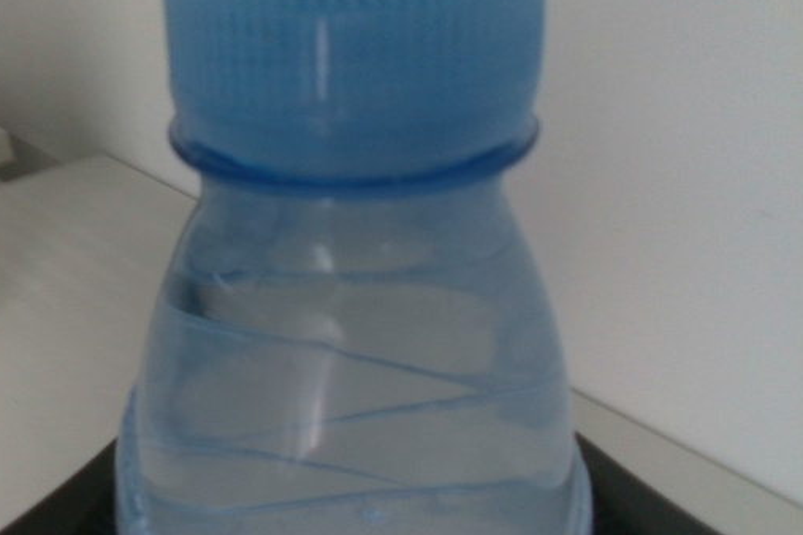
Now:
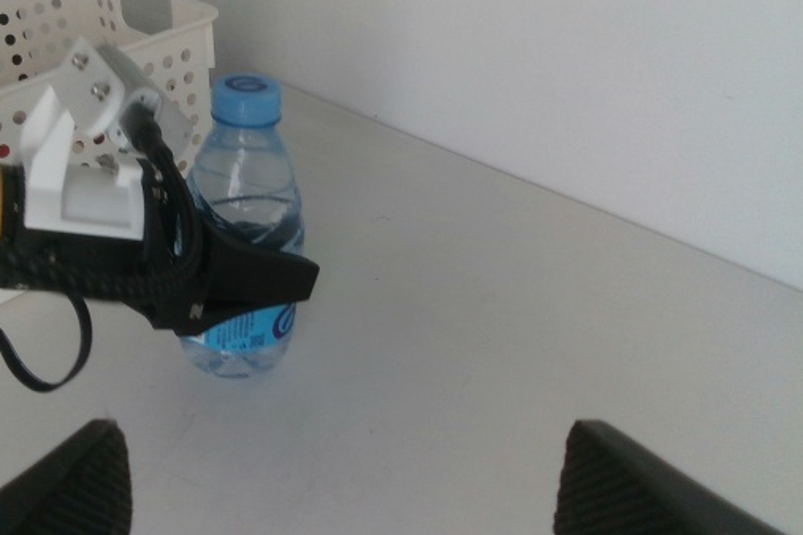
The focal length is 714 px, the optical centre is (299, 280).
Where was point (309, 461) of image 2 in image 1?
out of view
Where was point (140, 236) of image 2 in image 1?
moved
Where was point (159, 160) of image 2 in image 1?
moved
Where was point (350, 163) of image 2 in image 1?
hidden
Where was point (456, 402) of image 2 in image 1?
out of view
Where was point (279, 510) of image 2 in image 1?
out of view
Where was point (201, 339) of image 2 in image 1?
moved
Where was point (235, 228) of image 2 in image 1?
moved
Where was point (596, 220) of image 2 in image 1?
hidden
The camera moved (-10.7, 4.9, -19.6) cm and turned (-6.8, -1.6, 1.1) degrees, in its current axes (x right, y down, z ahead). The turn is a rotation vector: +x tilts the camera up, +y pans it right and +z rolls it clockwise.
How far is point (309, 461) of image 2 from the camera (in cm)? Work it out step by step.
Match in image 1: out of view, so can't triangulate
Depth by eye: about 36.7 cm
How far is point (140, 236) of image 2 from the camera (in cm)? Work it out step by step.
Match in image 1: it moved, so can't triangulate
Depth by eye: about 29.0 cm
